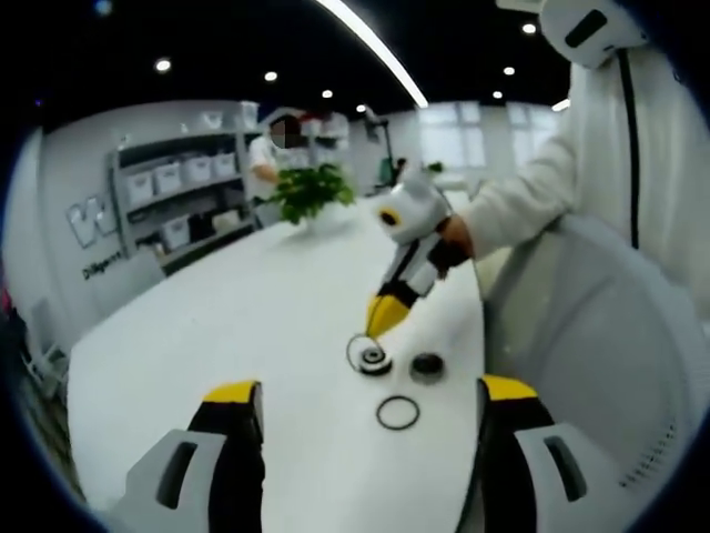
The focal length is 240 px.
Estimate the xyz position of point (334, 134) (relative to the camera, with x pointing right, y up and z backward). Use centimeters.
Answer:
(-53.5, 257.8, -385.5)

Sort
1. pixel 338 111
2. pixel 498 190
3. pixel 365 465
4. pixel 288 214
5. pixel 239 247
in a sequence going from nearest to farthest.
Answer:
pixel 365 465 < pixel 498 190 < pixel 288 214 < pixel 239 247 < pixel 338 111

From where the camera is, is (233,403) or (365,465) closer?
(233,403)

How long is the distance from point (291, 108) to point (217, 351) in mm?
4205

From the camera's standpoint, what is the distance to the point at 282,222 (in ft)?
4.747

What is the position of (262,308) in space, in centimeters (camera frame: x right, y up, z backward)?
(-21.4, -7.5, -46.5)

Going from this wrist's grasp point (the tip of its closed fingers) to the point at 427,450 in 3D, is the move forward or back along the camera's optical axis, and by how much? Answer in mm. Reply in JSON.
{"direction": "forward", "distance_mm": 55}

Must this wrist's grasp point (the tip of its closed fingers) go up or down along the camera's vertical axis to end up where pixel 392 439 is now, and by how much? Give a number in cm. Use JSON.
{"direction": "down", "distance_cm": 10.6}

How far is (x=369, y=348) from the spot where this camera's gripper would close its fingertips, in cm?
18.2

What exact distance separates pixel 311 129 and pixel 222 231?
2198 mm

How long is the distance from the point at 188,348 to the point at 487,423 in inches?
19.35

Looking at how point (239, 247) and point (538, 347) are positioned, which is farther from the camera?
point (239, 247)

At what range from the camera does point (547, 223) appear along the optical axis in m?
0.256

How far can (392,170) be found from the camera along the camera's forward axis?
2.088 m

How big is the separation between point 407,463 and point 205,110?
3575 mm

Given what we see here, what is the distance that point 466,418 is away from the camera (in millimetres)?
194

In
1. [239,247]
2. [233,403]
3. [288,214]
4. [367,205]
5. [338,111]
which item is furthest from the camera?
[338,111]

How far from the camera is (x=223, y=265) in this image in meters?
0.797

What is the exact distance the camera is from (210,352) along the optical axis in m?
0.339

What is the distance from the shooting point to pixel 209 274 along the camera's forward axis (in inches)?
28.88

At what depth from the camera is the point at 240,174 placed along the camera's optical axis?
2.087 meters

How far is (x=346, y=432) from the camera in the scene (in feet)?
0.666

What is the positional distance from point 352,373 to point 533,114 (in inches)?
217.79

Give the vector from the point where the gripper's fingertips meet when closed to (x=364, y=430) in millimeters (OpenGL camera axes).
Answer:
(-2, -104, -89)

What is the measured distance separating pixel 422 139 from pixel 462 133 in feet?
2.791

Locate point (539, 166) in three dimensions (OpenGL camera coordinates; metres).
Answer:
(0.257, 0.155, -0.245)
